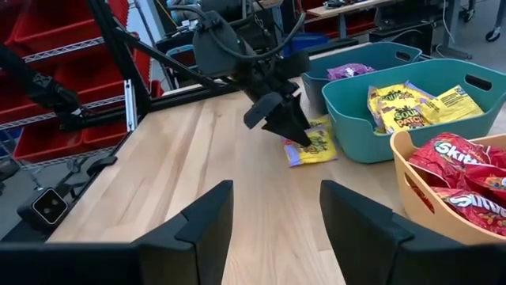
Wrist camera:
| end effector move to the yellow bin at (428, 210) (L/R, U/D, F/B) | 13.0 centimeters to the right; 6.6 centimeters down; 7.6 centimeters forward |
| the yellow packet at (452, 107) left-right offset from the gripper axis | 25.0 centimeters to the right |
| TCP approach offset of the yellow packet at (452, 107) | 23.2 centimeters |
